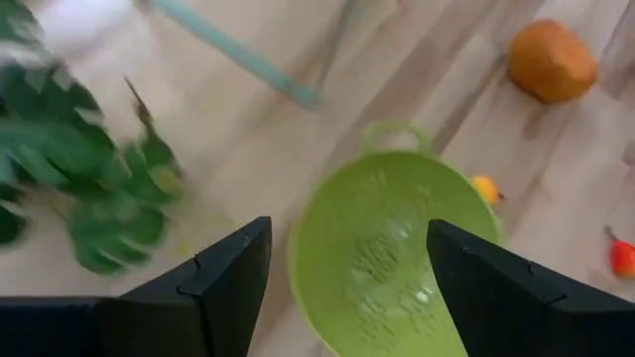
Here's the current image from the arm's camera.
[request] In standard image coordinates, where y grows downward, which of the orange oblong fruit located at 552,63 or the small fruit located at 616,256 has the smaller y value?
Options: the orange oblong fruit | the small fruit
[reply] the orange oblong fruit
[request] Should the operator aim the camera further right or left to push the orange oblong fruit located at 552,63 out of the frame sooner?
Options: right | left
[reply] left
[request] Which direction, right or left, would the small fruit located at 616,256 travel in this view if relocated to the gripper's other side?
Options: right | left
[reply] left
